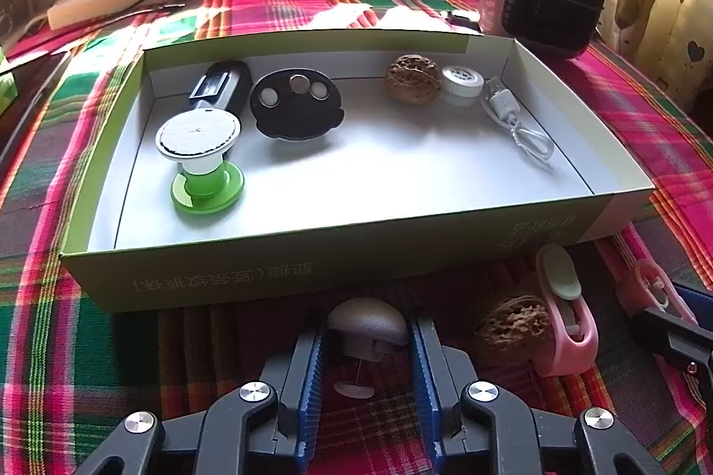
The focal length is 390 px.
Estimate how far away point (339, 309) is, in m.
0.11
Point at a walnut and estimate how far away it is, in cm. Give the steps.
Position in the image: (413, 76)
Endpoints: (386, 71), (440, 87)
Span in the image = sqrt((440 - 386)**2 + (87 - 71)**2) = 56 px
Real span ~ 3.1 cm
Depth = focal length * real span / span in the image = 390 * 3.1 / 56 = 21.6 cm
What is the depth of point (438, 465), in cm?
6.5
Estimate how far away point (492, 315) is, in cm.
11.6
